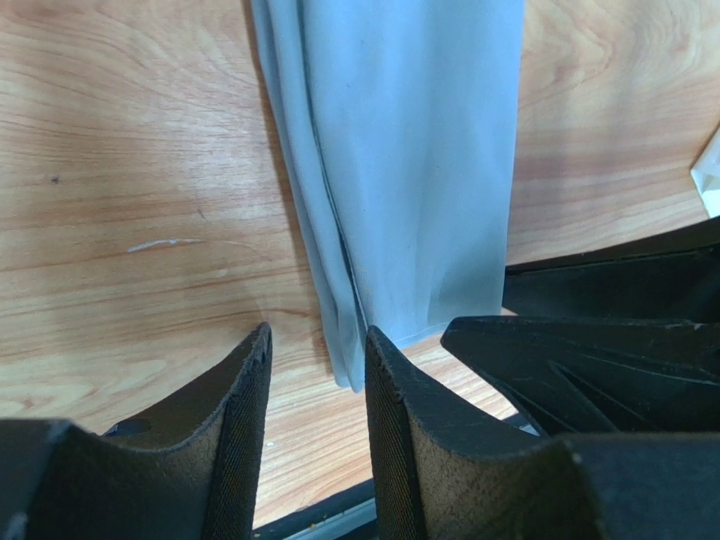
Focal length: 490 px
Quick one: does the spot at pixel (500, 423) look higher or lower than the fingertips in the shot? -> Lower.
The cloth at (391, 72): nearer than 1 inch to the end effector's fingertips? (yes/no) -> No.
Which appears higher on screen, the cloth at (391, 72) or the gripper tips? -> The cloth at (391, 72).
